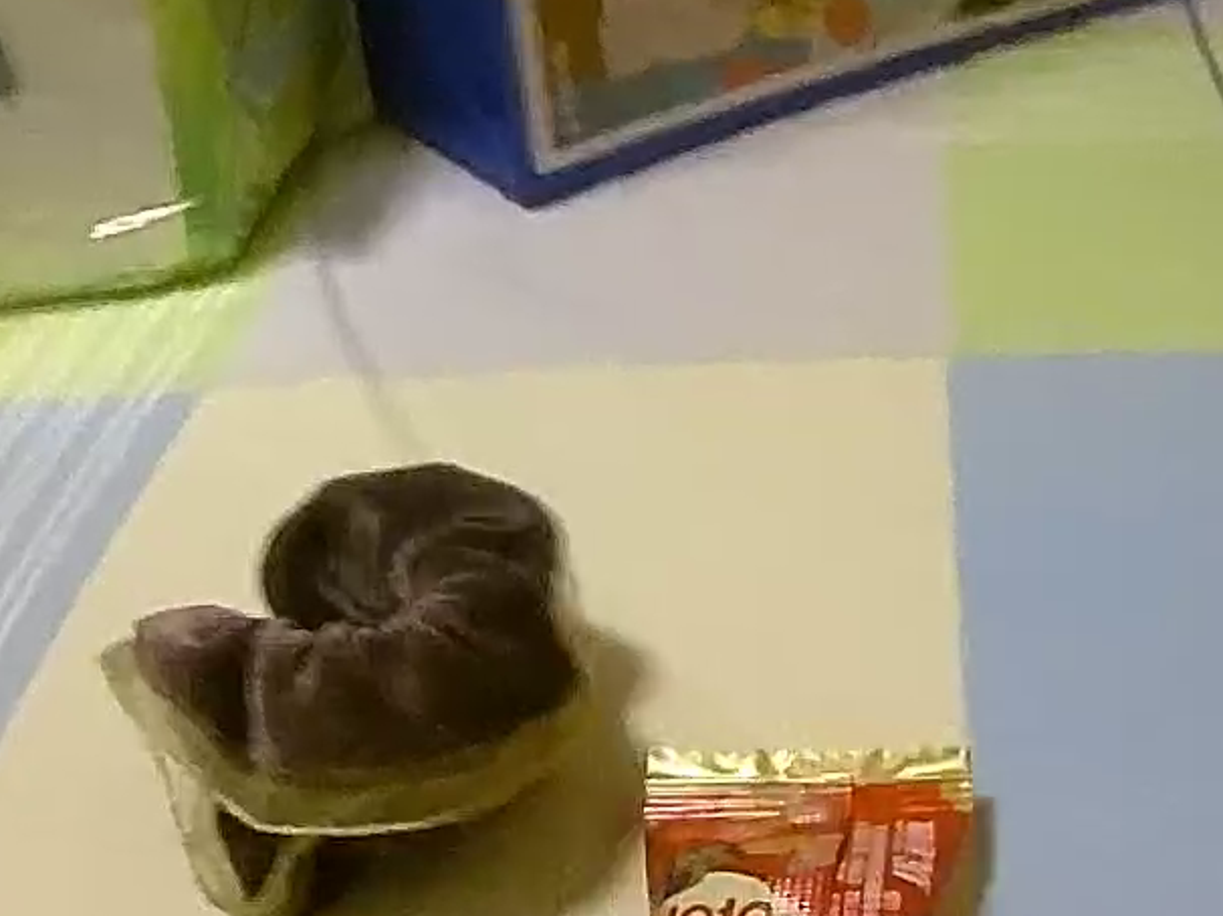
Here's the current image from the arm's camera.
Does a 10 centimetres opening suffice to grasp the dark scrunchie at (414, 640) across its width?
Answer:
yep
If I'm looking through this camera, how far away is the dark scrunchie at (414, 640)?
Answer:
17.9 centimetres
